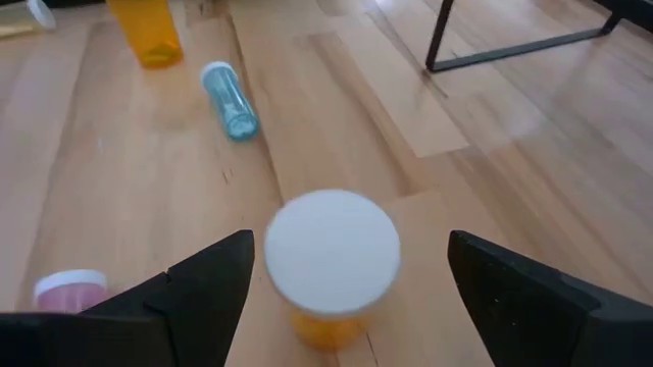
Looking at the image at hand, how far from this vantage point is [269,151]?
22.3cm

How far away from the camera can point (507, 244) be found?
18.1cm

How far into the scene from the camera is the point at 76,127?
0.780 ft

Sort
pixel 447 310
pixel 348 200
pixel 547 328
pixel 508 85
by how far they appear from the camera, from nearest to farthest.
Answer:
pixel 547 328, pixel 348 200, pixel 447 310, pixel 508 85

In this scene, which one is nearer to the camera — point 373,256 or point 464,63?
point 373,256

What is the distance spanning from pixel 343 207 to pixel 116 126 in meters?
0.21

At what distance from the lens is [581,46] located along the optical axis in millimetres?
308

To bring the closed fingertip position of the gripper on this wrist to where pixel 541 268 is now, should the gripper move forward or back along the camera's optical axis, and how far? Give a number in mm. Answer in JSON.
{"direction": "back", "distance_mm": 33}

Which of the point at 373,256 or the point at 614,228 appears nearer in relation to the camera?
the point at 373,256

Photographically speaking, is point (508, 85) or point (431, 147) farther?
point (508, 85)

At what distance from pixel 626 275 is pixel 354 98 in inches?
7.76

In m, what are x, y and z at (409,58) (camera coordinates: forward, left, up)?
(0.293, -0.076, 0.112)

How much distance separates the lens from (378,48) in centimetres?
30.3

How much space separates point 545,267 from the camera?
0.08 meters

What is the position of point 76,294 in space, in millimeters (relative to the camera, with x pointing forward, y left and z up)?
(144, 109, -48)

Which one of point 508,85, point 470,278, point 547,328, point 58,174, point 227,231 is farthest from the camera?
point 508,85

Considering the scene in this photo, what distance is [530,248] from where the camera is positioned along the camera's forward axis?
0.18 meters

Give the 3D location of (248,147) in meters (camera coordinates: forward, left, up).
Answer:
(0.226, 0.052, 0.026)

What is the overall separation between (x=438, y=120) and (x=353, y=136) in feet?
0.21

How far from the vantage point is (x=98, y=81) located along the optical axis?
0.27 meters

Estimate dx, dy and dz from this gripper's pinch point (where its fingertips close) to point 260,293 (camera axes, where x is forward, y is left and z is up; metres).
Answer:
(0.055, 0.042, -0.035)

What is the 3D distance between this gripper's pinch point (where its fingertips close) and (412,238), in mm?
84

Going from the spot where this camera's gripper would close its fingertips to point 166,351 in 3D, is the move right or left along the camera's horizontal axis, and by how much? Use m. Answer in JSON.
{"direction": "left", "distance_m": 0.038}

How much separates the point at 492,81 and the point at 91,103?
323 millimetres

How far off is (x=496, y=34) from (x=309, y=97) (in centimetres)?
20.6

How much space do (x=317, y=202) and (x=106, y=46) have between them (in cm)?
30.8

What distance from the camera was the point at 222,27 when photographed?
12.89 inches
